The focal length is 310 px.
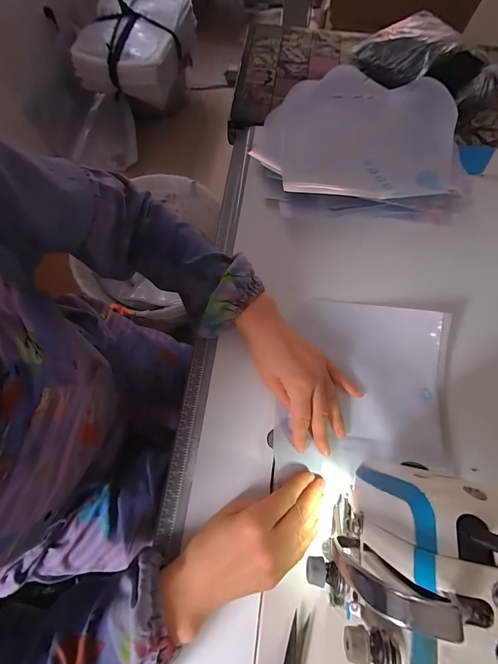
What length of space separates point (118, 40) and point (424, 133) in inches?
54.37

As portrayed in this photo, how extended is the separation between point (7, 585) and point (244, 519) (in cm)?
38.1

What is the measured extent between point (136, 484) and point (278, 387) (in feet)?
0.982

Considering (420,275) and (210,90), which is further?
(210,90)

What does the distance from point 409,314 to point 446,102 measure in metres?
0.384

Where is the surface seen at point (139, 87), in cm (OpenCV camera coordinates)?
(-45.1, -100.7, 122.7)

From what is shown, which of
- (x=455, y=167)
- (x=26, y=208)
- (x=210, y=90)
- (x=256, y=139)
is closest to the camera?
(x=26, y=208)

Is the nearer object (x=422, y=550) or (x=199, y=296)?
(x=422, y=550)

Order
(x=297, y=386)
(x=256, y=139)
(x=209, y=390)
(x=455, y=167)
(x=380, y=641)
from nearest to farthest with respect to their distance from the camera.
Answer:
(x=380, y=641), (x=297, y=386), (x=209, y=390), (x=455, y=167), (x=256, y=139)

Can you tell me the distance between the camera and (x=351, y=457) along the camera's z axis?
371 mm

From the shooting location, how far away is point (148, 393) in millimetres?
525

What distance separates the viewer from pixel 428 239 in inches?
18.28

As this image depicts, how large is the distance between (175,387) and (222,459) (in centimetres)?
19.5

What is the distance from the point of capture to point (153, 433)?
21.56 inches

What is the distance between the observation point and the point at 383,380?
413 millimetres

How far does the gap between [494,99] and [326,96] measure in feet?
0.985

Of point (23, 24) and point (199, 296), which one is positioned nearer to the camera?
point (199, 296)

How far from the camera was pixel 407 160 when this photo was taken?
51.1 cm

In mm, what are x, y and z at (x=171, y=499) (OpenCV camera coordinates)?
(-92, 196, 367)

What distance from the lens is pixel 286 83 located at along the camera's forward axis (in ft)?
1.819

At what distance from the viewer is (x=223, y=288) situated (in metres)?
0.352

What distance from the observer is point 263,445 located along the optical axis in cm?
37.5

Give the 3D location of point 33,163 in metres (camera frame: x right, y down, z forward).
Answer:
(-0.194, -0.151, 0.266)
